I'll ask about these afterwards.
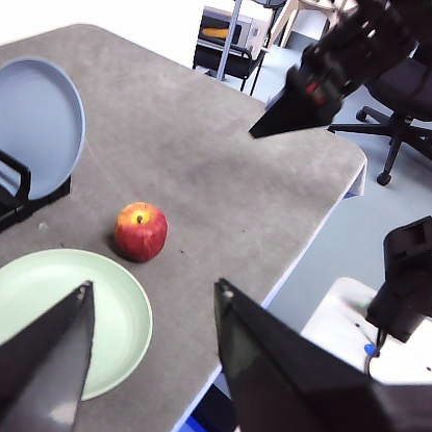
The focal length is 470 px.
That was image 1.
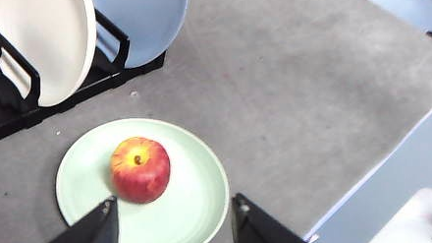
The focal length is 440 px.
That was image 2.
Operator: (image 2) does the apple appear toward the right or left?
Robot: left
